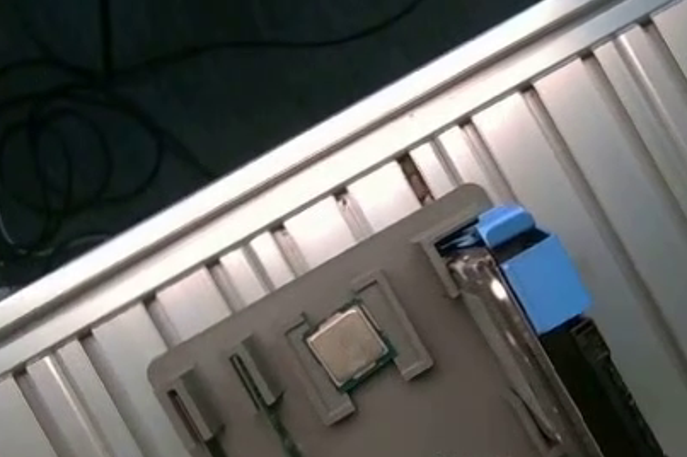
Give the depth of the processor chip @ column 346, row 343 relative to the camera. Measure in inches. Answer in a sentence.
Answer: From the lens, the processor chip @ column 346, row 343 is about 14 in away.
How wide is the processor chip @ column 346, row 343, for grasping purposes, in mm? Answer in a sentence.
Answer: For the processor chip @ column 346, row 343, the width is 34 mm.
